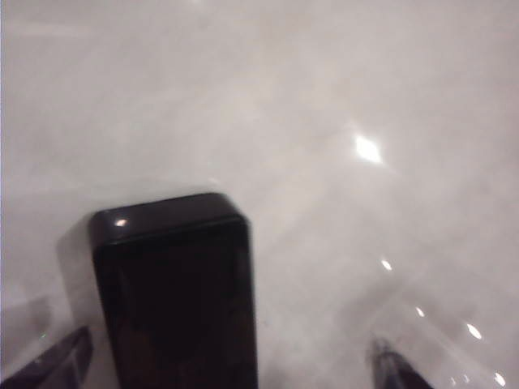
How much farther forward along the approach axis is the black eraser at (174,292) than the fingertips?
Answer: It's 0.028 m.
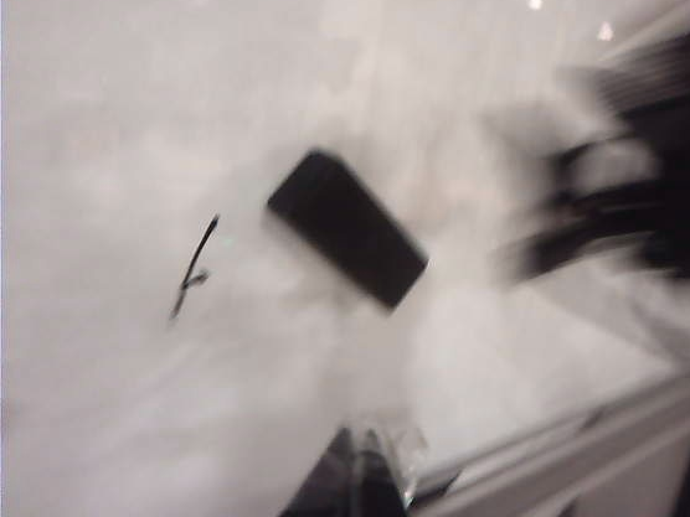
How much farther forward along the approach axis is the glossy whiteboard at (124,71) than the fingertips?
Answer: It's 0.213 m.
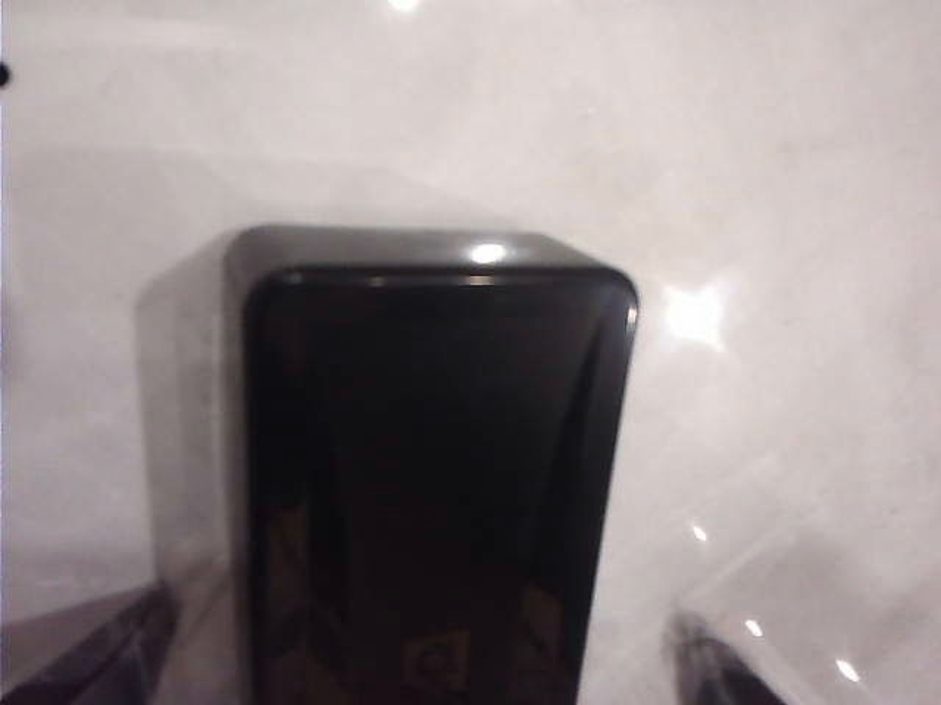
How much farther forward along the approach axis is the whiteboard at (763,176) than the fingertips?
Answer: It's 0.056 m.
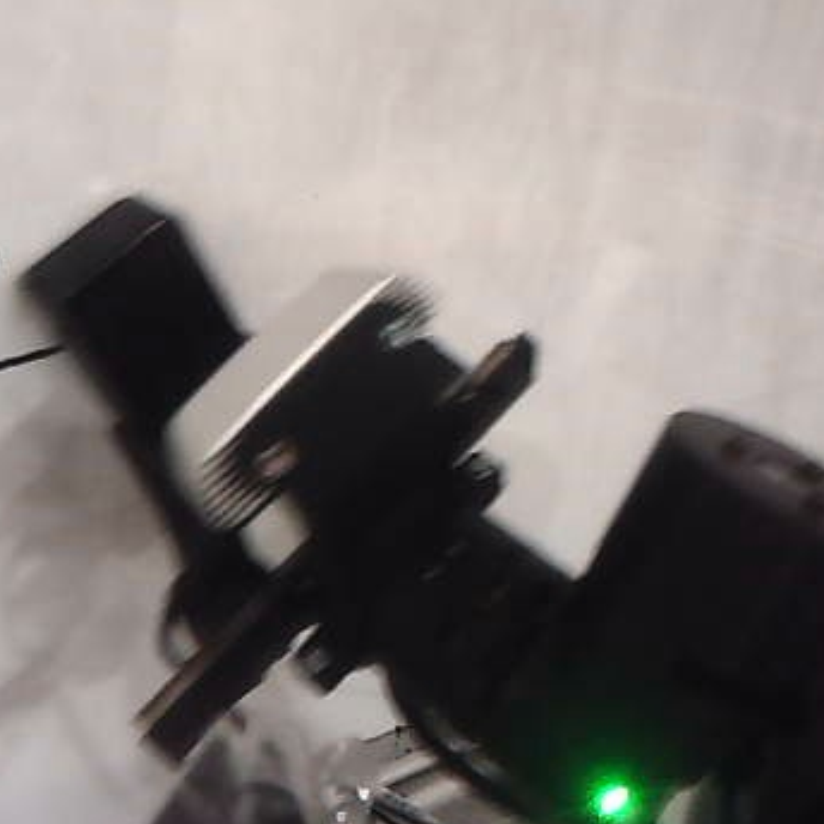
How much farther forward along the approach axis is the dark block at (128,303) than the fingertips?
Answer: It's 0.241 m.
